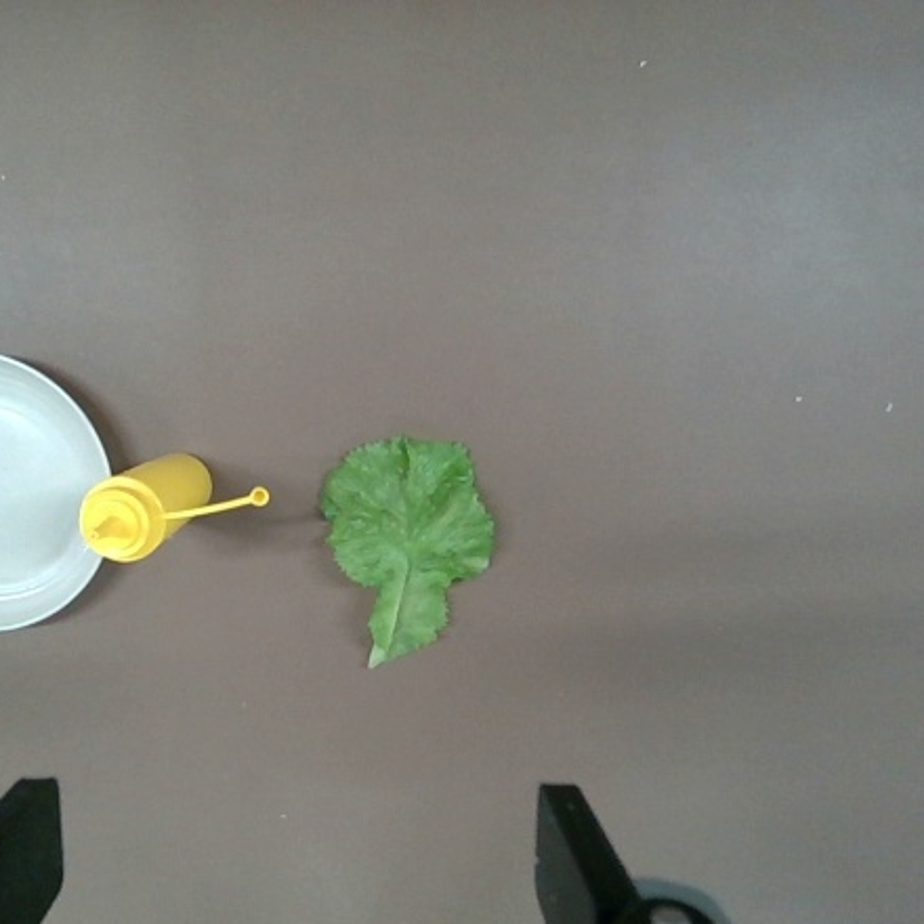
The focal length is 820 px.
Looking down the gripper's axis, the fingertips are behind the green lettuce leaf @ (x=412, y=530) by 40.9 centimetres.
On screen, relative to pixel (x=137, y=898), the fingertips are higher.
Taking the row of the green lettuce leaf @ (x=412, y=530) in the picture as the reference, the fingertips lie below it.
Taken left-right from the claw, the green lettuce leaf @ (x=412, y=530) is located 5.1 centimetres to the right.
